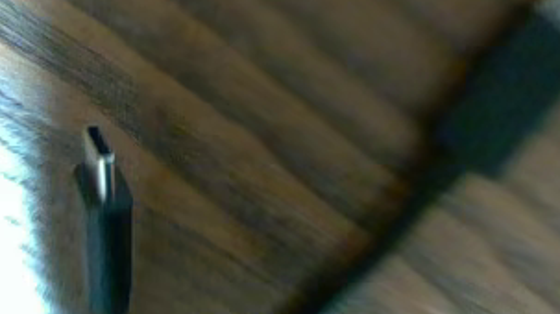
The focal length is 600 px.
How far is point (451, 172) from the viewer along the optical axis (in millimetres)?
104

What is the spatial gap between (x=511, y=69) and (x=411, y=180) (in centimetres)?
2.4

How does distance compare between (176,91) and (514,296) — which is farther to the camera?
(514,296)

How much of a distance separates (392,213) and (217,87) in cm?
3.7

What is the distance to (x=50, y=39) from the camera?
8.6 cm

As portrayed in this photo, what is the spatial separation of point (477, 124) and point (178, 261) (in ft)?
0.179

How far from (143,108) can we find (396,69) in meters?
0.040

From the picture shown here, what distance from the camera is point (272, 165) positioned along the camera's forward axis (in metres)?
0.098

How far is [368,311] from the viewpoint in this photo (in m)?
0.108

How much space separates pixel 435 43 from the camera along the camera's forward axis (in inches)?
3.81

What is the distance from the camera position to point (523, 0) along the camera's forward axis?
9.8 cm

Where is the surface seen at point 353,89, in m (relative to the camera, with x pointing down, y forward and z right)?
(-0.011, 0.097, 0.012)

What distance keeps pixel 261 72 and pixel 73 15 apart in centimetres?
3.0

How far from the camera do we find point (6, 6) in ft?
0.275

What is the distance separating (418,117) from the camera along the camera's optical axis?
3.92 inches

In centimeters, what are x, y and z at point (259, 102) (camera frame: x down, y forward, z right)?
(-0.9, 9.4, -0.3)

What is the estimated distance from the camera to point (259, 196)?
0.099m

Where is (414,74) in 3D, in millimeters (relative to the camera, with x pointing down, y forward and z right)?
(-13, 98, 21)

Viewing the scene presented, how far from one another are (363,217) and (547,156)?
0.110 ft
